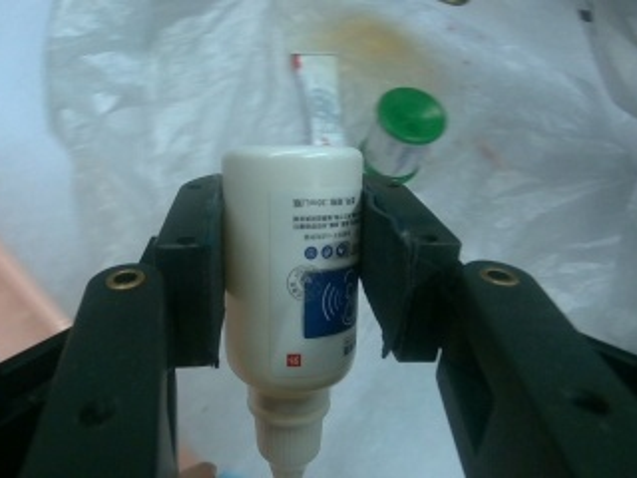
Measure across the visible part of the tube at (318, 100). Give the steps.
Physical size ≈ 2.5 cm
Opposite edges: (304, 102), (340, 97)
Size in pixels = √((340 - 304)² + (102 - 97)²) = 36 px
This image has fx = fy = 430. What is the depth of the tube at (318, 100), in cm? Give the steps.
Depth = focal length · physical size / size in pixels = 430 · 2.5 / 36 = 29.9 cm
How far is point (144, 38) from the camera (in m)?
0.313
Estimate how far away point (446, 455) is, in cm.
20.8
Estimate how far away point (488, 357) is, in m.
0.062
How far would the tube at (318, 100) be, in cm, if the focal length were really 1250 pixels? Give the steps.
Depth = focal length · physical size / size in pixels = 1250 · 2.5 / 36 = 86.8 cm
